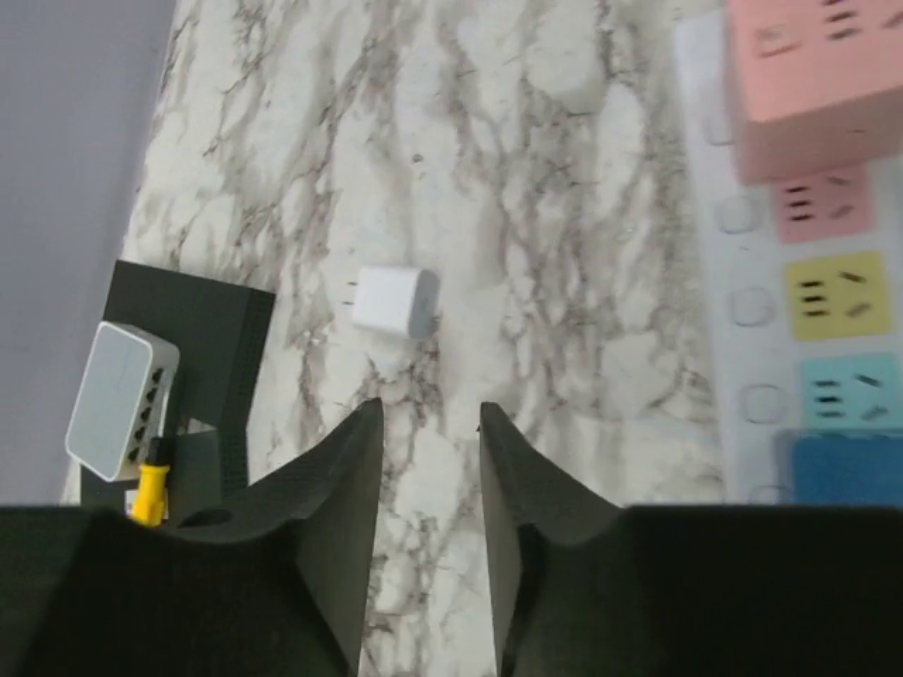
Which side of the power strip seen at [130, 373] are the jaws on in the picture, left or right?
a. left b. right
b
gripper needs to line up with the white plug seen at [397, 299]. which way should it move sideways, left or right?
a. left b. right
a
